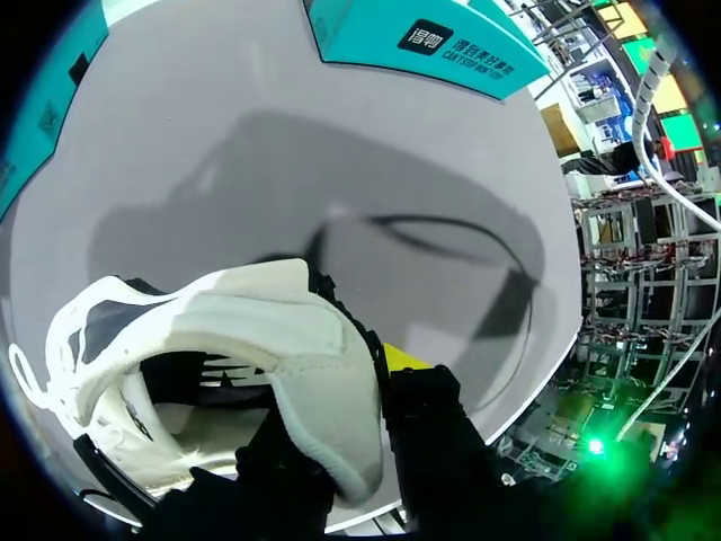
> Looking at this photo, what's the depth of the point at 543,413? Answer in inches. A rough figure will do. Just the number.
65
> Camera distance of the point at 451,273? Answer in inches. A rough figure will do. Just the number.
10
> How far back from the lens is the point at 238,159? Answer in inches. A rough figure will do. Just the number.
7
